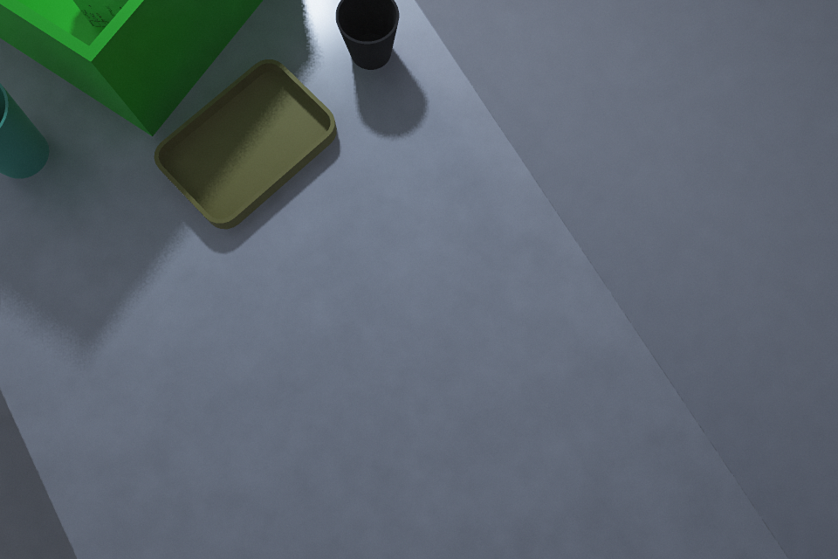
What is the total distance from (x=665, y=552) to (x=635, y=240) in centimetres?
117.5

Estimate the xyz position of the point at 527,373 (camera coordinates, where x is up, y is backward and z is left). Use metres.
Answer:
(-0.106, -0.795, -0.122)

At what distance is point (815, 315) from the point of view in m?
1.779

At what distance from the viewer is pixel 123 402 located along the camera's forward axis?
78.2 centimetres

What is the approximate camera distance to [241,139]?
854 millimetres

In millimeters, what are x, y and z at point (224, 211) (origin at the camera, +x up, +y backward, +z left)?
(80, -832, 229)

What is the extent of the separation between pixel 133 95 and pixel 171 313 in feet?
0.802

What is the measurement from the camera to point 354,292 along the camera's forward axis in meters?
0.814

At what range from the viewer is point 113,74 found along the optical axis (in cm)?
73.1

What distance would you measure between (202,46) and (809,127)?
1.688 metres

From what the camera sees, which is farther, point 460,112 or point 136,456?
point 460,112

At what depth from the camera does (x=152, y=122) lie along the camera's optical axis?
84.0cm

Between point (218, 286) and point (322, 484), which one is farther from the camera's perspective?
point (218, 286)

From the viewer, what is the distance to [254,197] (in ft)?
2.679

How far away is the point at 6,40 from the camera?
2.866ft

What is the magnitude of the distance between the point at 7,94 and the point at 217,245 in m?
0.265

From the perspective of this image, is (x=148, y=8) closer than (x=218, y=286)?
Yes
